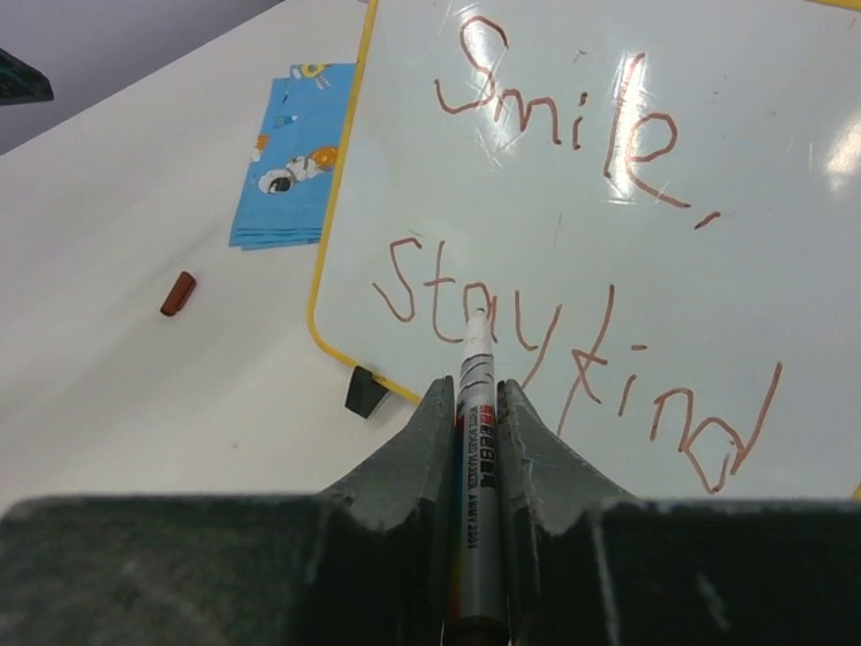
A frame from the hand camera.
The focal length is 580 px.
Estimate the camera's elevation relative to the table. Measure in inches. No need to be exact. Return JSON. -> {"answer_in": 14}
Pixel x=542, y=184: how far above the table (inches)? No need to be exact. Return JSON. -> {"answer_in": 6}
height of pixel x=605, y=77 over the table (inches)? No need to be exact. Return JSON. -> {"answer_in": 8}
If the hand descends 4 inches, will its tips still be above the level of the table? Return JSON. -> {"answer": true}
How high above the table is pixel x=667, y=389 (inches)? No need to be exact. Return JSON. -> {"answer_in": 4}
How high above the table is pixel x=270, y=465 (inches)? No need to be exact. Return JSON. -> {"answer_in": 0}
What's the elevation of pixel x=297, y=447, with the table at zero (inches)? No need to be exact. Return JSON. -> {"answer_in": 0}
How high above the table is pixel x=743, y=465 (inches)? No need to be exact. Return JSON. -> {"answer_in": 3}
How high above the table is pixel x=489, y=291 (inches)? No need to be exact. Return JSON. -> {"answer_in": 4}
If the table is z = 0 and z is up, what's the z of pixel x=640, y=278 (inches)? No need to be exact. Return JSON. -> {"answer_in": 5}
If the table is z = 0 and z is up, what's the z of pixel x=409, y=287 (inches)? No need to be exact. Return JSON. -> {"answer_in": 3}
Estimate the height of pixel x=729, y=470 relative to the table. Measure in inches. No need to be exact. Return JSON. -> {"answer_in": 3}
